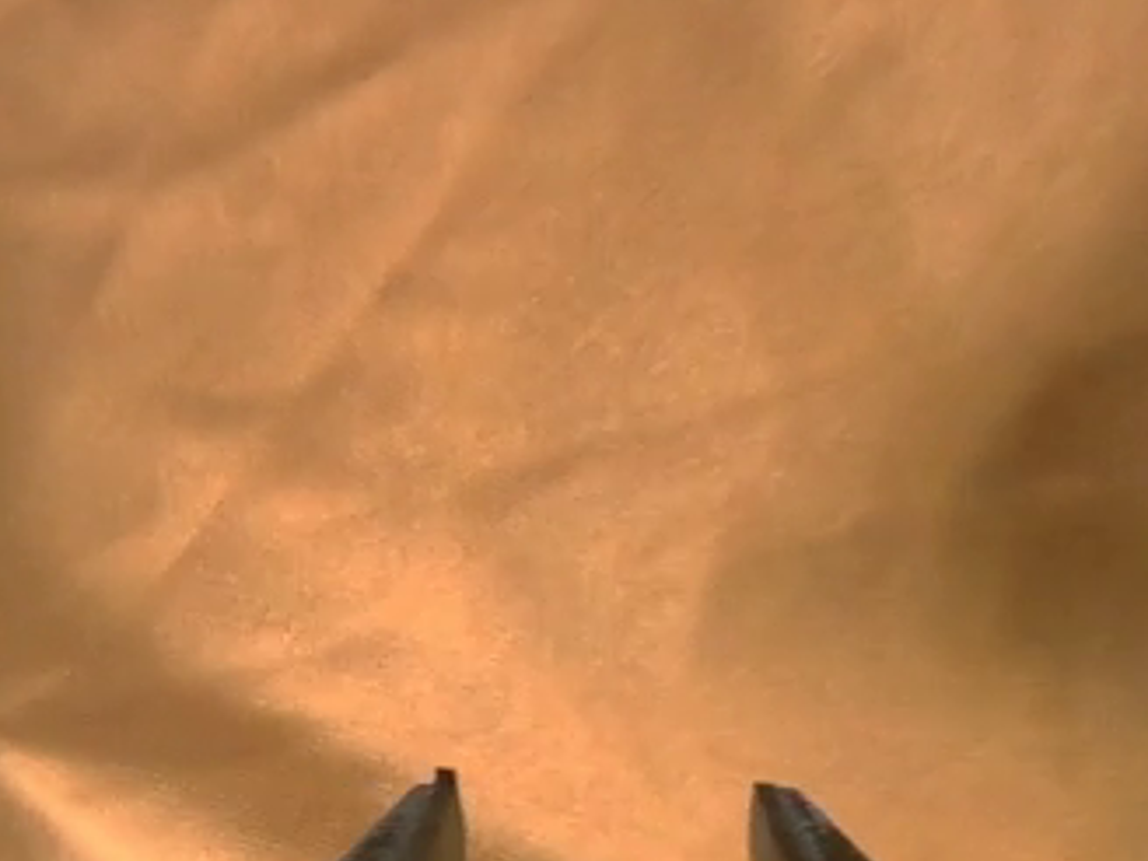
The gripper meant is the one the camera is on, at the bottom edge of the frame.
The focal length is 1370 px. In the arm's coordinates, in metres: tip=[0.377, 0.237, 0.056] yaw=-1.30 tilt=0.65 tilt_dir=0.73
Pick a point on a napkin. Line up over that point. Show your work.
Napkin: at (561, 313)
Going straight down, the gripper lands at: (708, 693)
Offset right in the picture ≈ -0.020 m
Offset up in the picture ≈ 0.051 m
Picture right, in the arm's axes = (cos(yaw), sin(yaw)) = (cos(-1.30), sin(-1.30)) = (0.267, -0.964)
Picture up, in the arm's axes = (-sin(yaw), cos(yaw)) = (0.964, 0.267)
Move = offset right × picture right + offset up × picture up = -0.020 × (0.267, -0.964) + 0.051 × (0.964, 0.267) = (0.044, 0.033) m
Target = tip + move = (0.377, 0.237) + (0.044, 0.033) = (0.421, 0.270) m
Distance to move = √(0.044² + 0.033²) = 0.055 m
Lined up to begin with (within 0.02 m)? 0.055 ≥ 0.02, so no
